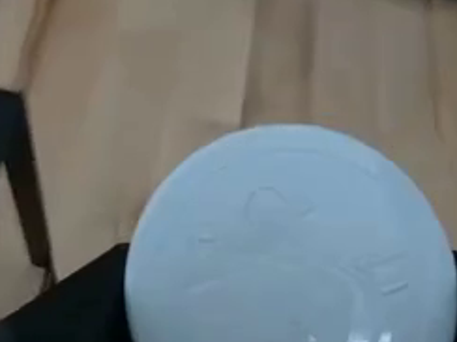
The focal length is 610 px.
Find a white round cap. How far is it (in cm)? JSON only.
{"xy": [293, 273], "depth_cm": 8.7}
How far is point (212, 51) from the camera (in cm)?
41.1
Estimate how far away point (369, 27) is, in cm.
45.0
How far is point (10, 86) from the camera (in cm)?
36.8
